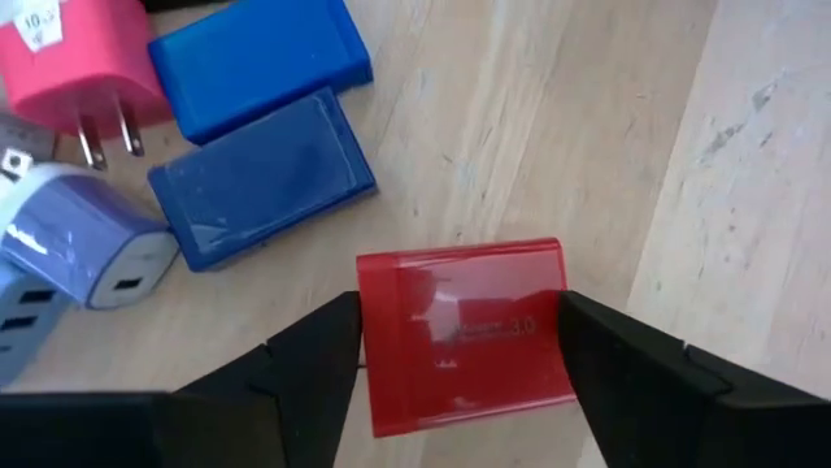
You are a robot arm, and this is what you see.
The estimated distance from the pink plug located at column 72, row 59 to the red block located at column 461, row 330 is 11.4 cm.
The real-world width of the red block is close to 4.6 cm.
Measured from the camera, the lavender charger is 10.0 cm away.
